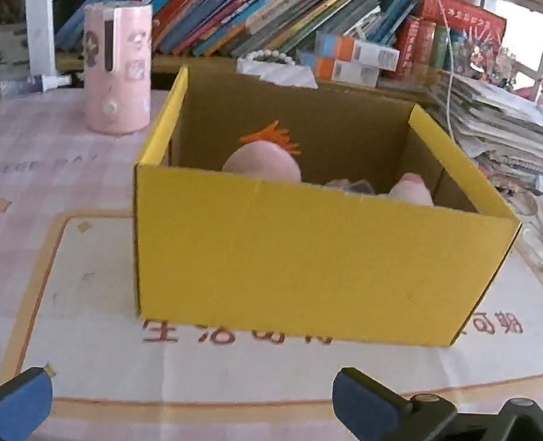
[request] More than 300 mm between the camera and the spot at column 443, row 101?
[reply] Yep.
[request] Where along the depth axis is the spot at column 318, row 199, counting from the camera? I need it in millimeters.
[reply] 232 mm.
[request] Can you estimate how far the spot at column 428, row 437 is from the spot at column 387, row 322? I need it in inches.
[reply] 9.1 in.
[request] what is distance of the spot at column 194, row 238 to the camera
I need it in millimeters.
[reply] 244 mm.
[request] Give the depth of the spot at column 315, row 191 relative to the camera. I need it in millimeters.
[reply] 229 mm.
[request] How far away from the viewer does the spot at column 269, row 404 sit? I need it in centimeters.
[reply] 24.8 cm.
